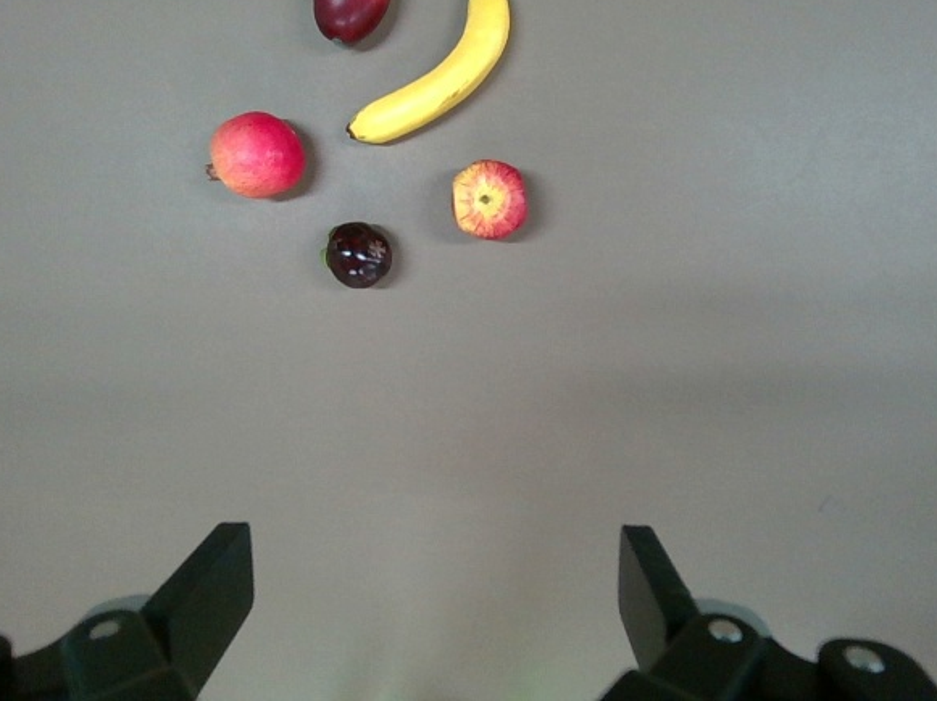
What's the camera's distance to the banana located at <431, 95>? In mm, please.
545 millimeters
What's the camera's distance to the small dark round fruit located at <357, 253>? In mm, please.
558 millimeters
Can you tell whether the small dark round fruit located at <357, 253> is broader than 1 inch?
Yes
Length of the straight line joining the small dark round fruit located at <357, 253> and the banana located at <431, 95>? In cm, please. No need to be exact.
15 centimeters
